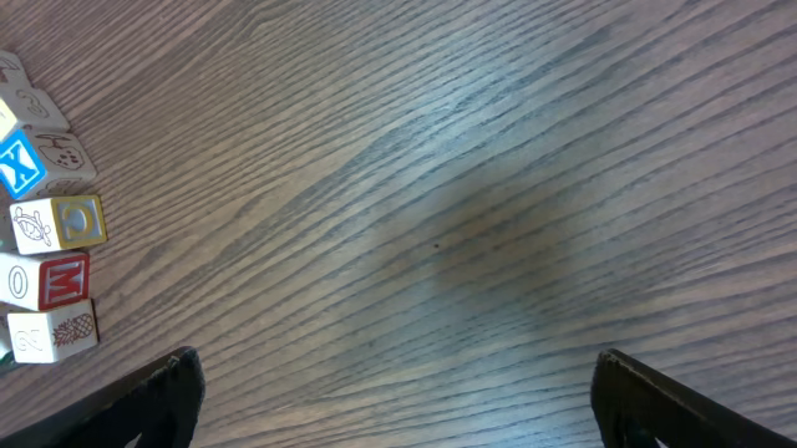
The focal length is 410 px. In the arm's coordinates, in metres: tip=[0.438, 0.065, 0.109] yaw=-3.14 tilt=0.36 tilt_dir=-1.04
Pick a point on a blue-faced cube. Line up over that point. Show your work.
Blue-faced cube: pixel (47, 168)
Where the gripper would land: (438, 264)
Gap right in the image ≈ -0.213 m
Gap up in the image ≈ 0.048 m
Image right, in the arm's axes = (cos(yaw), sin(yaw)) = (cos(-3.14), sin(-3.14)) = (-1.000, -0.002)
Image up, in the arm's axes = (-sin(yaw), cos(yaw)) = (0.002, -1.000)
Move = gap right × image right + gap up × image up = -0.213 × (-1.000, -0.002) + 0.048 × (0.002, -1.000) = (0.213, -0.048) m
New position = tip + move = (0.438, 0.065) + (0.213, -0.048) = (0.651, 0.017) m
Distance to move = √(0.213² + (-0.048)²) = 0.218 m
Lined up before the move (within 0.02 m)? 0.218 ≥ 0.02, so no
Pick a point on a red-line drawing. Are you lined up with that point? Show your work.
Red-line drawing: pixel (76, 329)
Where the gripper would land: (438, 264)
Gap right in the image ≈ -0.221 m
Gap up in the image ≈ -0.050 m
Image right, in the arm's axes = (cos(yaw), sin(yaw)) = (cos(-3.14), sin(-3.14)) = (-1.000, -0.002)
Image up, in the arm's axes = (-sin(yaw), cos(yaw)) = (0.002, -1.000)
Move = gap right × image right + gap up × image up = -0.221 × (-1.000, -0.002) + (-0.050) × (0.002, -1.000) = (0.221, 0.050) m
New position = tip + move = (0.438, 0.065) + (0.221, 0.050) = (0.659, 0.115) m
Distance to move = √(0.221² + 0.050²) = 0.227 m
Lined up (within 0.02 m)? 0.227 ≥ 0.02, so no
